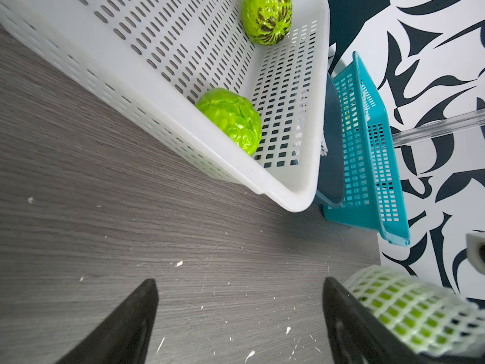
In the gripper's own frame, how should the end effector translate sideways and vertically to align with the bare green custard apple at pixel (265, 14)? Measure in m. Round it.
The gripper should go 0.04 m right and 0.15 m up.
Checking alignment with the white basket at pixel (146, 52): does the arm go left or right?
Left, I think.
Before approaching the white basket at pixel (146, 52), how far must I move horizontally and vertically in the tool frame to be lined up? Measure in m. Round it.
To line the gripper up with the white basket at pixel (146, 52) in its own frame, it should move 0.09 m left and 0.10 m up.
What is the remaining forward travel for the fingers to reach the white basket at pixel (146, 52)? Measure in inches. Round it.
About 7 in.
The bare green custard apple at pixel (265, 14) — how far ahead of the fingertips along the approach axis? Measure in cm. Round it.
28 cm more.
